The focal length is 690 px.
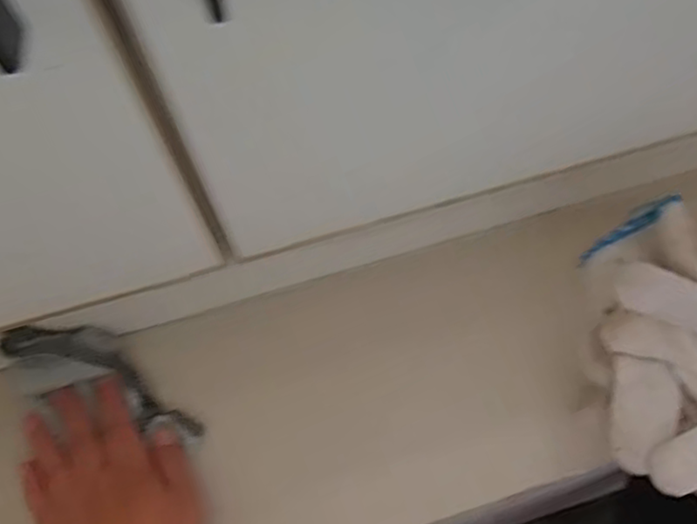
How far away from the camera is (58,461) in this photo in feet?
1.444

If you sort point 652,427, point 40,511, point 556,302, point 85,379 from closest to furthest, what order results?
point 652,427 → point 40,511 → point 85,379 → point 556,302

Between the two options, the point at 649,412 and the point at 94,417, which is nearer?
the point at 649,412

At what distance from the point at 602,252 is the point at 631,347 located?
0.225ft

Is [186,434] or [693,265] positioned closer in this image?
[693,265]

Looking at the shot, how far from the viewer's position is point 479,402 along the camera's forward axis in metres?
0.606

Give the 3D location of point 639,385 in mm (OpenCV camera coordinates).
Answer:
(158, 67, 364)

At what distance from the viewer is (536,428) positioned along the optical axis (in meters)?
0.593

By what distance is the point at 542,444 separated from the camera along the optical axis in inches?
23.13

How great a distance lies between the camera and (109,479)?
415mm

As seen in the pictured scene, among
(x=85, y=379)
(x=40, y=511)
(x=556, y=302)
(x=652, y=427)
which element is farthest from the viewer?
(x=556, y=302)

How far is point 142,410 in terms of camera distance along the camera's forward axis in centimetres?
45.8

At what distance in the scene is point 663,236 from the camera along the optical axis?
1.257 feet

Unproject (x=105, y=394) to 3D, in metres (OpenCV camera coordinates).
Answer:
(-0.158, 0.087, 0.466)

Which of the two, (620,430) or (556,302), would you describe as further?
(556,302)

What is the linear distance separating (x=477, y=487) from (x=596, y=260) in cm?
26.8

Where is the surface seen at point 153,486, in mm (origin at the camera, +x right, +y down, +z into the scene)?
(-112, 130, 407)

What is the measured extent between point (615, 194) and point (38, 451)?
456 mm

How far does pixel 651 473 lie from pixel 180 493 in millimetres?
263

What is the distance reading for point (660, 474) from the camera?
1.140 feet

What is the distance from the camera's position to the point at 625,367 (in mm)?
368

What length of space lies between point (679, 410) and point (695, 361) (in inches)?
1.10
